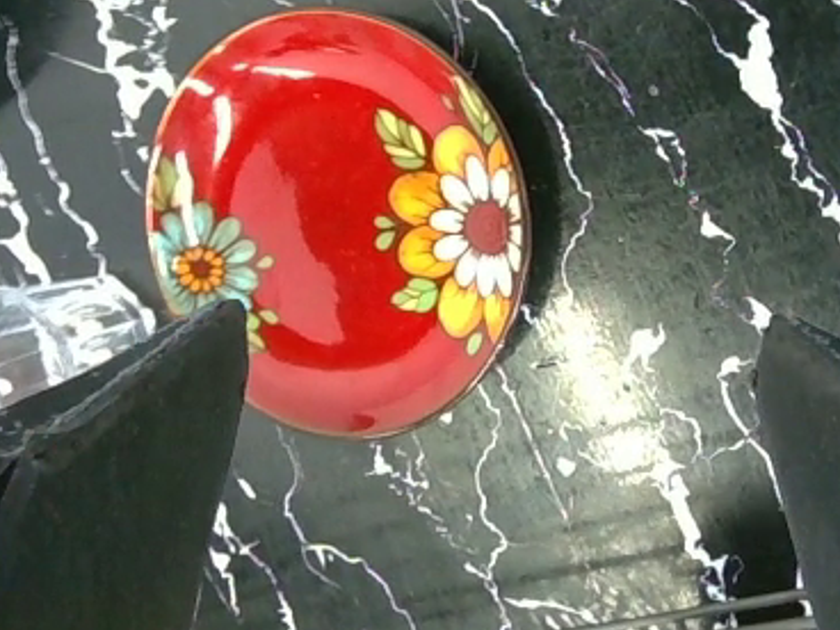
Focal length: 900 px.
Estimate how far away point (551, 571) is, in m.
0.333
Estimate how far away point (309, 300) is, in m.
0.344
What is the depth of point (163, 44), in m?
0.361
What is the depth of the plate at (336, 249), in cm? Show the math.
Real span ~ 15.5 cm
Edges: (206, 56), (477, 380)
Span in the image = sqrt((477 - 206)**2 + (380 - 56)**2) = 422 px
Depth = focal length * real span / span in the image = 900 * 15.5 / 422 = 33.1 cm
